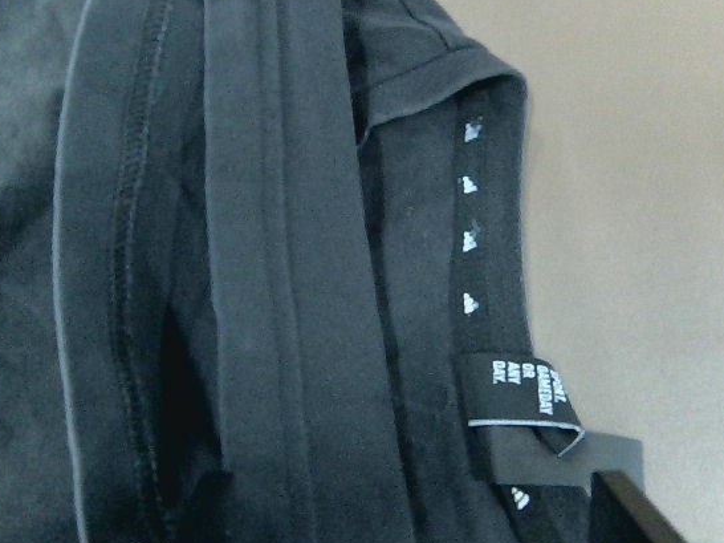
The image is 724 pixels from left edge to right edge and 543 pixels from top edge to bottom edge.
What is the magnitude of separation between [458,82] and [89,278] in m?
0.14

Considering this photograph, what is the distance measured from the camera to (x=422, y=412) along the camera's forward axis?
0.19 metres

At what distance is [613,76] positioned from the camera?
245 mm

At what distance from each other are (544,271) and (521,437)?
60 millimetres

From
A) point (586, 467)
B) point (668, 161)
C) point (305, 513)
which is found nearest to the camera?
point (305, 513)

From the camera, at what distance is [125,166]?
0.547 ft

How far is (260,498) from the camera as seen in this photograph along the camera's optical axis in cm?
14.2

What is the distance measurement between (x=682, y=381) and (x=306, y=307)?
12.9 cm

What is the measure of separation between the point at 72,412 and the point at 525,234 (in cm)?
15.3

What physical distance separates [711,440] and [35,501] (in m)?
0.20

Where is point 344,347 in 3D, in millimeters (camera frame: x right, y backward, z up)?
(-5, -166, -20)

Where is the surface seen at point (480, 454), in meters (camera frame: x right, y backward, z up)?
(0.035, -0.183, -0.054)

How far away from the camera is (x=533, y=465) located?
18.0cm

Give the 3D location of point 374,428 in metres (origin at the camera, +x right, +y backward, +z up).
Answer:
(0.003, -0.162, -0.041)

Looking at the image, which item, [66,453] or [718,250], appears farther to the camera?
[718,250]

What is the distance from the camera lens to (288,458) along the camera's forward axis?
0.485ft

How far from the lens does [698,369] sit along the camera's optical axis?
20.4 cm

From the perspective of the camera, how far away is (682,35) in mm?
255

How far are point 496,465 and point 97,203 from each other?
133mm

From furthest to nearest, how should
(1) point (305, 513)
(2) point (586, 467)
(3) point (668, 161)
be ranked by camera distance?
(3) point (668, 161) → (2) point (586, 467) → (1) point (305, 513)

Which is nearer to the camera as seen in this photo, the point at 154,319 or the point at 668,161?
the point at 154,319

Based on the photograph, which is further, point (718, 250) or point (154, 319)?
point (718, 250)

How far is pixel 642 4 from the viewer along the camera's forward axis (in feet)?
0.85
